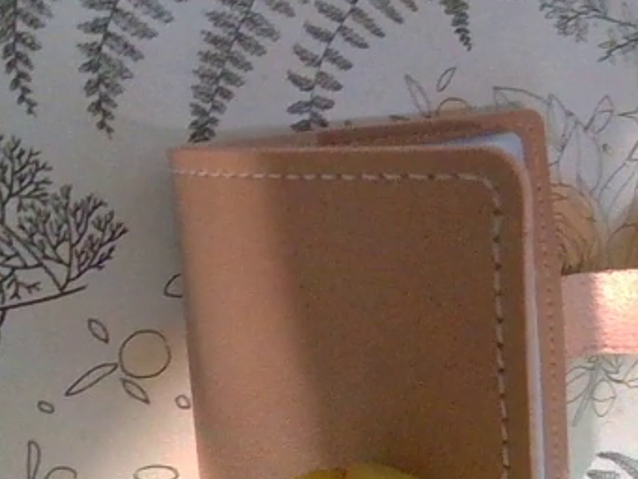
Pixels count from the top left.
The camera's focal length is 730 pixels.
Q: How far does the camera sit from the spot at pixel (442, 317), in centimeters?
A: 8.5 centimeters.
Q: Let me check the distance from the spot at pixel (304, 188) to the spot at pixel (358, 339). (in centimeters)
A: 2.1 centimeters.
Q: depth of the spot at pixel (261, 223)
(in centimeters)
A: 10.7 centimeters.
Q: Next: the spot at pixel (180, 251) or the spot at pixel (272, 240), which is closer to the camera?
A: The spot at pixel (272, 240).
Q: Now find how far the spot at pixel (272, 240) is from the spot at pixel (261, 223). (in centimeters)
A: 0.3 centimeters.
